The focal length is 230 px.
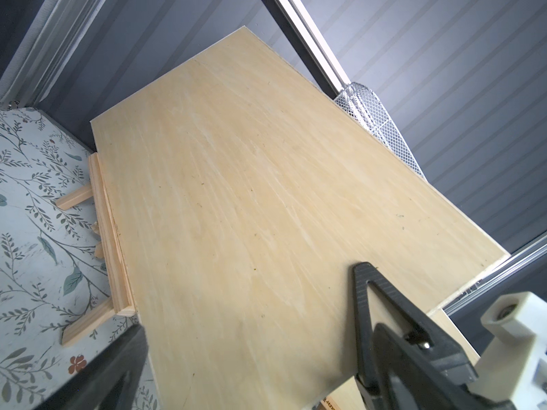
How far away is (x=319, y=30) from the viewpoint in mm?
456

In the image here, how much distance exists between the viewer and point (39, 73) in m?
0.389

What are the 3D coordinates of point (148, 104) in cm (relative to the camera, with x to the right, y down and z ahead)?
(-18.6, -13.9, 32.7)

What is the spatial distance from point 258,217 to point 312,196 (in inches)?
2.10

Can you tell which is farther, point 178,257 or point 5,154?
point 5,154

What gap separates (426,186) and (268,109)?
0.588 feet

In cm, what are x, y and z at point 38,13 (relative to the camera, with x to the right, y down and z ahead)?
(-37.9, -28.8, 34.1)

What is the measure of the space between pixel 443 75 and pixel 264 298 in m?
0.603

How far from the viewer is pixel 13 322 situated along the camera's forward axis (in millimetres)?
200

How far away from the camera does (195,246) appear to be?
0.216m

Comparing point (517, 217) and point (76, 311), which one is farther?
point (517, 217)

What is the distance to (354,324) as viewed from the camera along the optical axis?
16.9 cm

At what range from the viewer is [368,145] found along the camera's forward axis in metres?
0.237

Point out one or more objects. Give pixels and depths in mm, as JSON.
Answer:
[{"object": "easel", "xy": [112, 255], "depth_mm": 229}]

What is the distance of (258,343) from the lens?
0.564 feet

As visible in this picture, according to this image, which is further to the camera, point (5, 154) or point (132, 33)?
point (132, 33)

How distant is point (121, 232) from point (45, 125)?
1.069 feet

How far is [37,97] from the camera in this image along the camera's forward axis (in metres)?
0.412
